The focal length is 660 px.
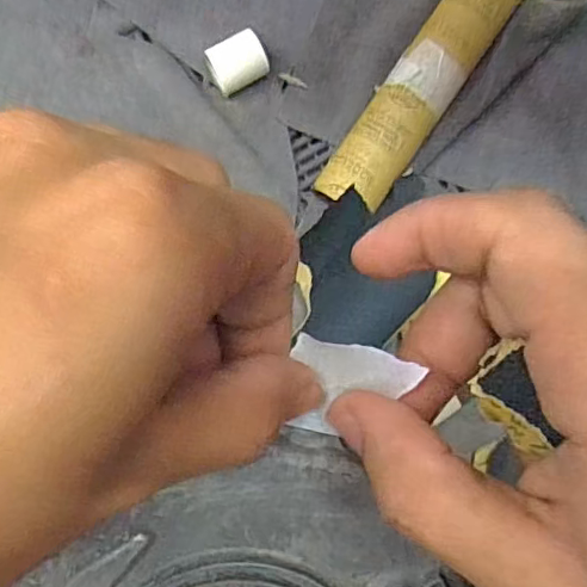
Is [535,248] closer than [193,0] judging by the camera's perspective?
Yes

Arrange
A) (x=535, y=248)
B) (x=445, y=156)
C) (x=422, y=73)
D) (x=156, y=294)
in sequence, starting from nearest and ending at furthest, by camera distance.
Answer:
(x=156, y=294)
(x=535, y=248)
(x=422, y=73)
(x=445, y=156)

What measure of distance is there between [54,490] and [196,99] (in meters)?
0.614

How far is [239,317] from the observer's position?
0.152 m

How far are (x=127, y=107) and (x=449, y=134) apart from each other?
32.5cm

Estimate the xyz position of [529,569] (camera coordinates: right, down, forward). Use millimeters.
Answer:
(45, 53, 130)

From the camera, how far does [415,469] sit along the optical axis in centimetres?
14.4

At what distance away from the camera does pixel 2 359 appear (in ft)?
0.284

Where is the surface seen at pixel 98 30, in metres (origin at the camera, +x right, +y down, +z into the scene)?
(-0.192, -0.259, 0.646)

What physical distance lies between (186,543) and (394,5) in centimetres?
63.6

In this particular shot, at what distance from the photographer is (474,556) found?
0.136 metres

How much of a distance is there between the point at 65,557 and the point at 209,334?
68 millimetres

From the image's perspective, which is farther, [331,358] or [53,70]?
[53,70]

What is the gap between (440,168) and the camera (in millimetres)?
700

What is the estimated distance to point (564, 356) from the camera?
120 millimetres

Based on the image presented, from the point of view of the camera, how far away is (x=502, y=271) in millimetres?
132

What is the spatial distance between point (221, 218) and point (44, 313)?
0.035m

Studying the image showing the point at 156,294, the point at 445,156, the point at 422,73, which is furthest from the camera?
the point at 445,156

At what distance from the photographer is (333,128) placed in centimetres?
66.5

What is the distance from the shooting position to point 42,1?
0.636 meters

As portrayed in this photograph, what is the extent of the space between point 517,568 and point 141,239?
0.096 m

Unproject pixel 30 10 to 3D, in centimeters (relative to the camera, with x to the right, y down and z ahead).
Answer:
(-25.6, -27.5, 63.4)

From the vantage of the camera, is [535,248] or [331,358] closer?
[535,248]
